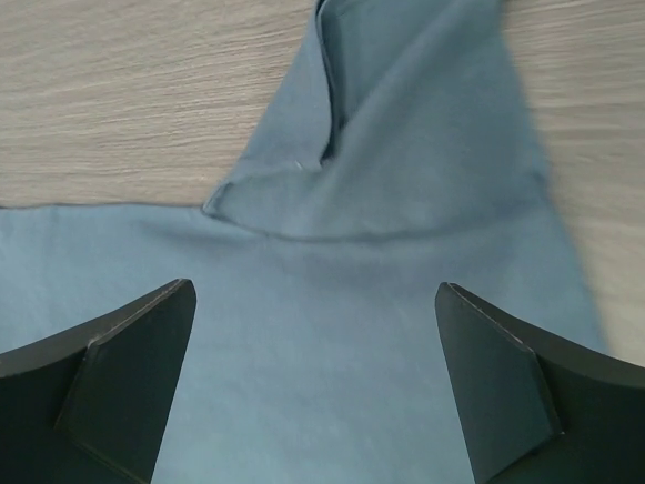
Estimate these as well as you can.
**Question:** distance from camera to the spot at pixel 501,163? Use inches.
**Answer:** 8.5 in

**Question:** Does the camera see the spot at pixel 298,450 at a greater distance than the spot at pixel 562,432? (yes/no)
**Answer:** yes

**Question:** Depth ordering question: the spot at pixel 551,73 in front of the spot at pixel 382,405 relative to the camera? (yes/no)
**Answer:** yes

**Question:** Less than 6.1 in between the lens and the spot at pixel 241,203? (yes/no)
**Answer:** no

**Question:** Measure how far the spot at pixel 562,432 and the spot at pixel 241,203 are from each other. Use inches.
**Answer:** 10.0 in

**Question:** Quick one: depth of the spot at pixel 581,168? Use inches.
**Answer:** 7.9 in

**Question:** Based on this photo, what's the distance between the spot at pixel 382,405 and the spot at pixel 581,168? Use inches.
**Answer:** 6.8 in

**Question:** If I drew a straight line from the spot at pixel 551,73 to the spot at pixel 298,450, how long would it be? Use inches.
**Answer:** 11.0 in

